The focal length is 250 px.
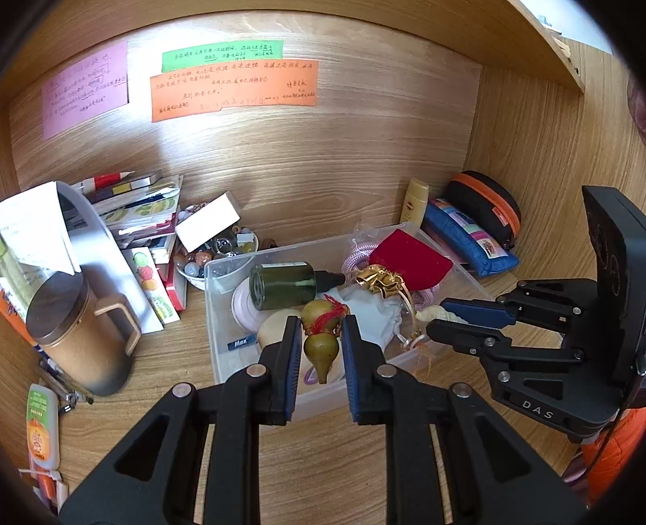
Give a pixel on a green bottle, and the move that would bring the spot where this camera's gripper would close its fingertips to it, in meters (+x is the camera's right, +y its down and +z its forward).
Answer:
(283, 285), offset (-0.034, -0.015, 0.078)

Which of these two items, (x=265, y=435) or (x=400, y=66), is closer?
(x=265, y=435)

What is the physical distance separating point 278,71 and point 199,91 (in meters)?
0.10

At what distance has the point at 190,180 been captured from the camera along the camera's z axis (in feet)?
0.90

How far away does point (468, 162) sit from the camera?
1.332 ft

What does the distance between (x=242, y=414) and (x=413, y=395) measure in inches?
1.96

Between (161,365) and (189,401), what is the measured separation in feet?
0.70

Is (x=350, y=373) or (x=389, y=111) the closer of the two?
(x=350, y=373)

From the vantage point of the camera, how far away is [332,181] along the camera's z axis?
0.36 meters

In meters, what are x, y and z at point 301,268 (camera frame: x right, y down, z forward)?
(-0.020, 0.006, 0.222)

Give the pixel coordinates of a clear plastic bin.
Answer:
(214, 323)

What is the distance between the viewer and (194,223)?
0.24 metres

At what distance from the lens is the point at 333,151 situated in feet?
1.07

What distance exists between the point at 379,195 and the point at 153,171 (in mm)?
343

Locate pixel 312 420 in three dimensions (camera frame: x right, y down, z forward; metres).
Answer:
(-0.010, 0.141, 0.189)

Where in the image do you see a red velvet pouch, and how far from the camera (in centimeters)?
(409, 259), 24.2 centimeters

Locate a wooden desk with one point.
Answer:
(323, 465)

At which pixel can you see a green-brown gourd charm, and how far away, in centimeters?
(321, 343), 10.9 centimeters

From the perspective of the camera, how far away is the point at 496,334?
0.397 ft

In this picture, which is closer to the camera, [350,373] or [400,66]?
[350,373]

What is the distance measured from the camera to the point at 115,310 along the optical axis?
185 mm

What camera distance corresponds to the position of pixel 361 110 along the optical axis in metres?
0.30

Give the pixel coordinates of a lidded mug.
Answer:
[77,323]
